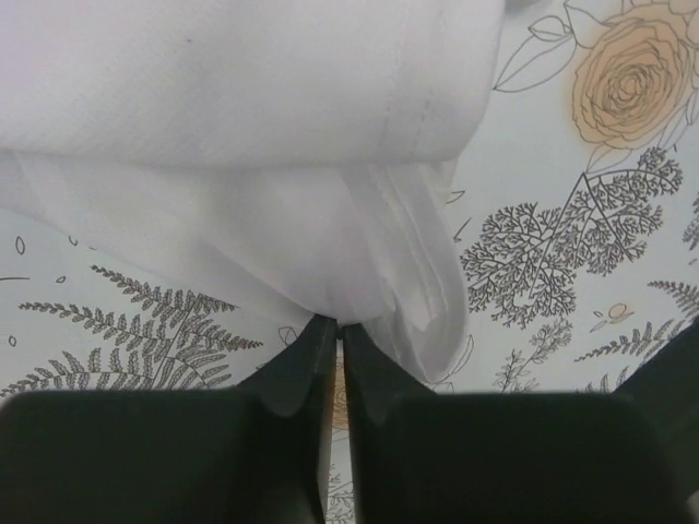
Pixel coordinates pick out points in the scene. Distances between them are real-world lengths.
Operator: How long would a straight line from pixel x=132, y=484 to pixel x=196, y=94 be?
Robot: 82 millimeters
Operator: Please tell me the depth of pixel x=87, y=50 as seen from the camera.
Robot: 83 millimeters
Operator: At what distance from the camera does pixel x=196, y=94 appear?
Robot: 90 millimeters
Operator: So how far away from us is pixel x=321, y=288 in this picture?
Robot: 145 millimeters
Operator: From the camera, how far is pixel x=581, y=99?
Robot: 130 millimeters
